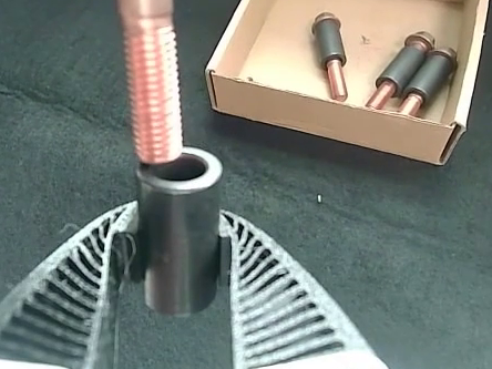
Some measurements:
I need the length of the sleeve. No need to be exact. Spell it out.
Four centimetres
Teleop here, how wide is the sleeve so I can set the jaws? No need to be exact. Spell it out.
Two centimetres
